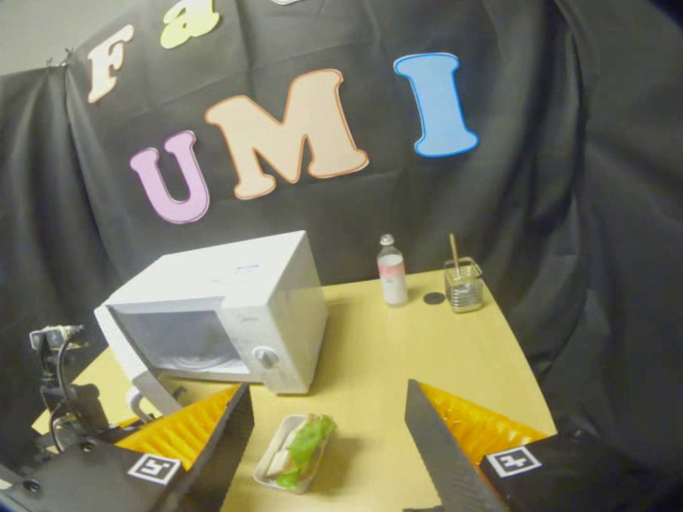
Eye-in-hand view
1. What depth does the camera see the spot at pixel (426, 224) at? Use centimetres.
78
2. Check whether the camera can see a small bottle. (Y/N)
Y.
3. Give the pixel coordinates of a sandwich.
(300, 450)
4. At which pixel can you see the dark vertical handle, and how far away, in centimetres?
Dark vertical handle not visible.
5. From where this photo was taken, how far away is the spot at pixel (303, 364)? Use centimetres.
52
